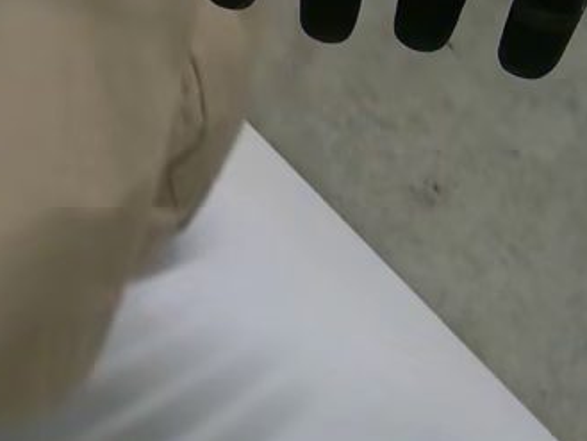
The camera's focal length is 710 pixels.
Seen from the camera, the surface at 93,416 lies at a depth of 26.7 cm.
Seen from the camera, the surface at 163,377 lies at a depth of 31.4 cm.
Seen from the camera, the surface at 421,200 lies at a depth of 63.5 cm.
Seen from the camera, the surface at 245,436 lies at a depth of 32.2 cm.
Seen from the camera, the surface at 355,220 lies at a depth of 65.8 cm.
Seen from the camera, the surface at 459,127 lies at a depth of 61.7 cm.
